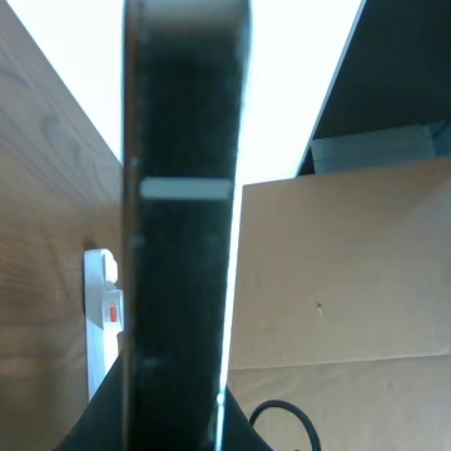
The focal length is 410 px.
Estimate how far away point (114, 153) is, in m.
0.75
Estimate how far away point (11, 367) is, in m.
0.33
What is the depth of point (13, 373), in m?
0.33
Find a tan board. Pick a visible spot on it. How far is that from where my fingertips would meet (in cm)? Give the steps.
Where the fingertips would meet: at (163, 370), depth ≈ 9.5 cm
Tan board: at (385, 273), depth ≈ 85.1 cm
Forward = object depth - fingertip depth = 85.1 - 9.5 = 75.6 cm
Right of the fingertips ≈ 45.9 cm
Down from the fingertips ≈ 6.7 cm
Straight-line distance = sqrt(forward^2 + right^2 + down^2) = sqrt(75.6^2 + 45.9^2 + 6.7^2) = 88.7 cm
